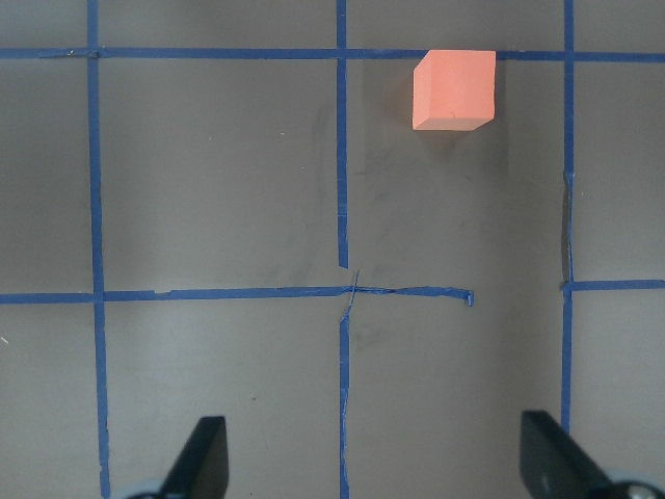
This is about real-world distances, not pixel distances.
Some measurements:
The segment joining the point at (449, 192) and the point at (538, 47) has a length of 17.5cm.
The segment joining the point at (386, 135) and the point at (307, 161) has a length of 8.4cm.
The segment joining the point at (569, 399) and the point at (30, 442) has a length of 55.9cm.
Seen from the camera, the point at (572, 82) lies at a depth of 49.7cm.
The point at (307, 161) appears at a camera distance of 48.5cm.
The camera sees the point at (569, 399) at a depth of 51.5cm.
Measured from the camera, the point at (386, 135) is 48.8cm away.
